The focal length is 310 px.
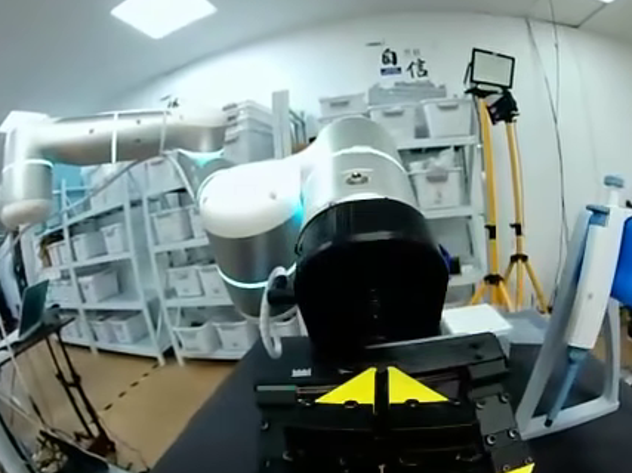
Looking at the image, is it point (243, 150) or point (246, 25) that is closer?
point (243, 150)

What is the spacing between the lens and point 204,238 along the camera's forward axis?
6.805 feet

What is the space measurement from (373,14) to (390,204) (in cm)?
272.2

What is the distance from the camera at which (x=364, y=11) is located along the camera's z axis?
2052 mm

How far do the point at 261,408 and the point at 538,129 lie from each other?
265.9 cm

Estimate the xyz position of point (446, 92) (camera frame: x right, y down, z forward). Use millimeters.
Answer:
(934, -1129, 2059)

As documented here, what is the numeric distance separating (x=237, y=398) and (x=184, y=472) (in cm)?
19.2

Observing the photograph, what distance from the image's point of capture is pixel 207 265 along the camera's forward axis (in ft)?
6.812

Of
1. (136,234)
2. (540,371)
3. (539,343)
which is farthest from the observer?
(136,234)

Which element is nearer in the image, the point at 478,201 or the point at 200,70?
the point at 478,201

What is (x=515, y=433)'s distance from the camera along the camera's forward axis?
0.100 metres

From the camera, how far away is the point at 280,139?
1.840 meters

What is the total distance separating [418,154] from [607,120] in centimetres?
190.9

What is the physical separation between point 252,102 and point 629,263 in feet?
6.863

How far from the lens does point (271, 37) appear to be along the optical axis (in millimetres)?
2318

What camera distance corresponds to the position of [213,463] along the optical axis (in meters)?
0.322

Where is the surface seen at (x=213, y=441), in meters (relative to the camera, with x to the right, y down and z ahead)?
(-0.168, 0.290, 0.371)

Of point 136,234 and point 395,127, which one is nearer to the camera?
point 395,127

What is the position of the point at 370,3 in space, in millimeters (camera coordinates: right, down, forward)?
(309, -1849, 1943)

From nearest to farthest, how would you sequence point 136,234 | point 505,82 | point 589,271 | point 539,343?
point 589,271
point 539,343
point 505,82
point 136,234

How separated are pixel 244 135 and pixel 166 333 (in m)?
1.822

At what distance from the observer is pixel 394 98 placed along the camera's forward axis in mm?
2157

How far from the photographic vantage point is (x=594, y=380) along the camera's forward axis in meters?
0.287
